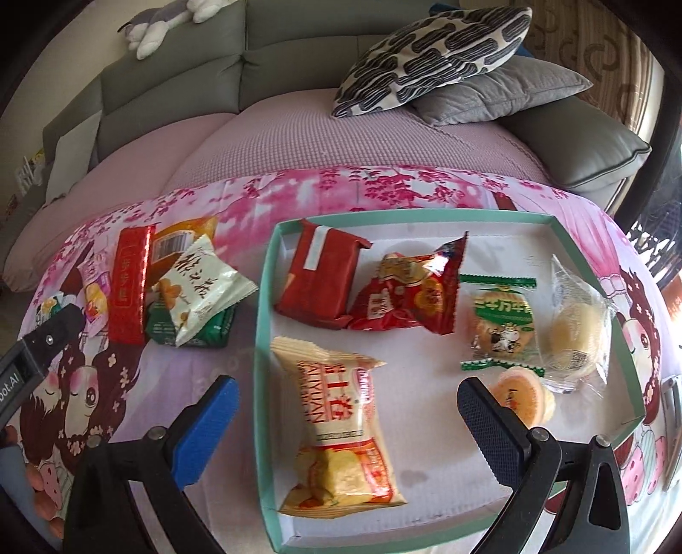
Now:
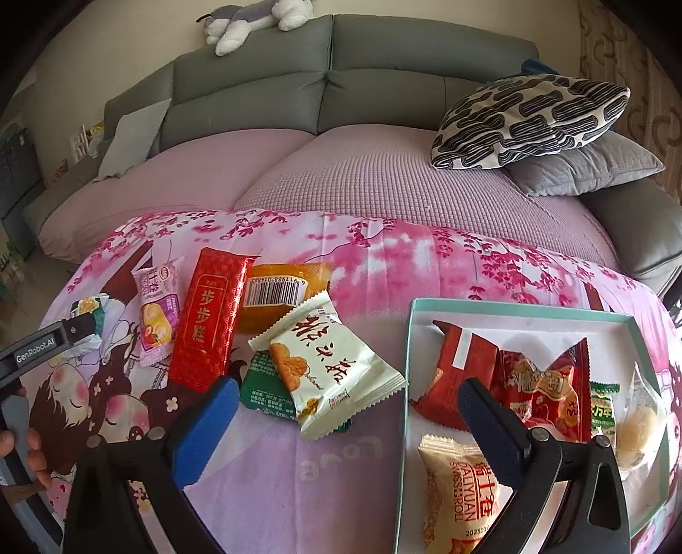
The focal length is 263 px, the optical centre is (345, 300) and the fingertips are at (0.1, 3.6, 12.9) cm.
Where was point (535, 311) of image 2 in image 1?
[412, 215]
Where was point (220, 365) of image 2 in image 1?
[138, 314]
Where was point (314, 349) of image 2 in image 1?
[187, 277]
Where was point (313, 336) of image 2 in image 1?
[188, 267]
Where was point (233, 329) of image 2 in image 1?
[145, 283]
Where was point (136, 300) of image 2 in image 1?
[82, 288]
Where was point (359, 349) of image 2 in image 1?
[222, 270]
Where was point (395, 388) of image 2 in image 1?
[246, 293]
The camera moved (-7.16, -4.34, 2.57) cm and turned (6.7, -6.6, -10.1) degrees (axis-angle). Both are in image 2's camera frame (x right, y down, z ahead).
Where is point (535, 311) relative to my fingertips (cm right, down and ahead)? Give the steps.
Match in image 1: (412, 215)
Lens distortion: too large to triangulate
Estimated depth ≈ 18.1 cm
Right of the camera ≈ 16.1 cm
Down from the camera ≈ 0.9 cm
From the fingertips = (right, down, depth) - fingertips = (16.1, 0.9, 18.1) - (0.1, 3.6, 12.9) = (16.0, -2.7, 5.2) cm
If I closed now, would that point be between the fingertips? no
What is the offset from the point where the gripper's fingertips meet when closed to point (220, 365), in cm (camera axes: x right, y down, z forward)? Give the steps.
Match in image 1: (138, 314)
Lens distortion: too large to triangulate
Estimated depth ≈ 17.1 cm
Right of the camera ≈ -9.1 cm
Down from the camera ≈ 4.7 cm
From the fingertips = (right, down, depth) - fingertips = (-9.1, 4.7, 17.1) - (0.1, 3.6, 12.9) = (-9.2, 1.1, 4.2) cm
If I closed now, would that point be between the fingertips? no
